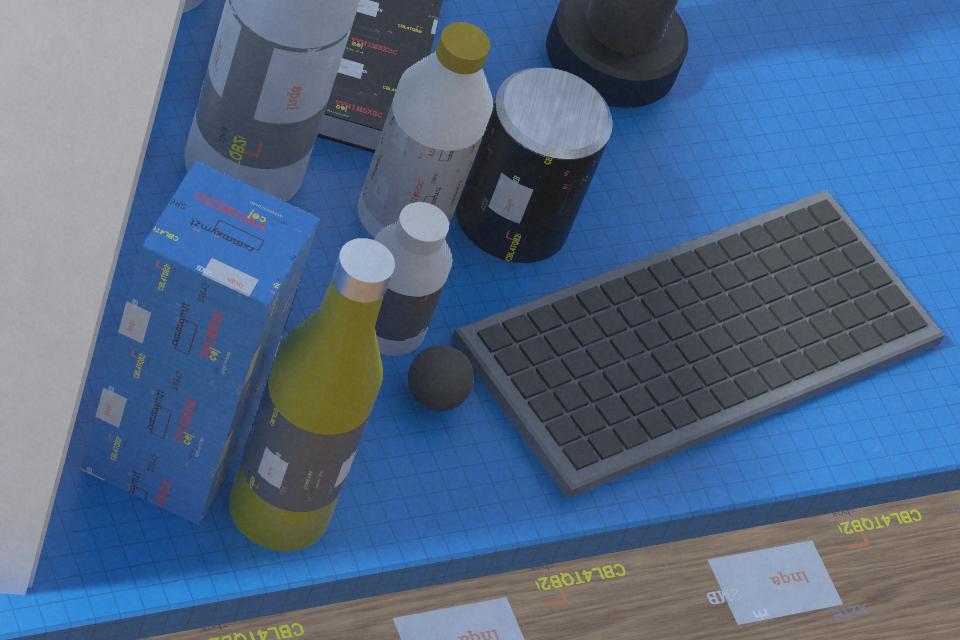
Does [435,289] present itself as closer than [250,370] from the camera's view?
No

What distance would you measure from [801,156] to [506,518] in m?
0.389

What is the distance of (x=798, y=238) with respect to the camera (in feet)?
7.013

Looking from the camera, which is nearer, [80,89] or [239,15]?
[80,89]

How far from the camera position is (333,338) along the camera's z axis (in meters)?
1.779

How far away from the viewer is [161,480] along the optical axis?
1886 mm

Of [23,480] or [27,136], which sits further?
[23,480]

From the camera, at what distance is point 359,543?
1924 millimetres

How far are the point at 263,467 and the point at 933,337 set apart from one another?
491mm

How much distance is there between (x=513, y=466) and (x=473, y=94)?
22.4 centimetres

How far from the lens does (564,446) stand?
1988mm

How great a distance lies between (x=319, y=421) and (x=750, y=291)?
0.394m

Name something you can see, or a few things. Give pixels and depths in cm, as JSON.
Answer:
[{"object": "bottle", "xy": [430, 130], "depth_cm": 198.6}]

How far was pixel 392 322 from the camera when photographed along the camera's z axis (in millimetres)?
1991

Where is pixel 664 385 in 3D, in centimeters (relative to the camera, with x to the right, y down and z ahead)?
(11.3, 4.0, 203.3)

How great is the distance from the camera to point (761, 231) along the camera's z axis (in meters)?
2.133

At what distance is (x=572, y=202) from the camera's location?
6.723ft

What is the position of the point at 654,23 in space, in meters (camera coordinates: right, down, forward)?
(0.113, -0.193, 2.157)
